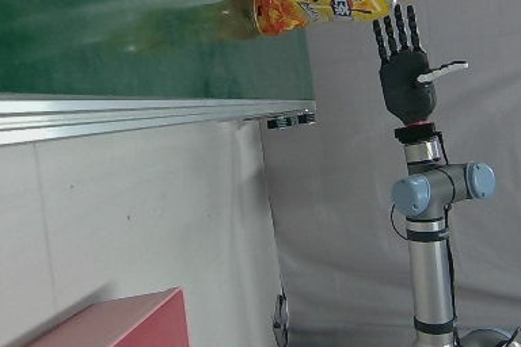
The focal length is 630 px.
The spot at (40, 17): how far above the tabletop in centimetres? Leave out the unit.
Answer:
0.0
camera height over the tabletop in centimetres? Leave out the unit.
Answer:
14.3
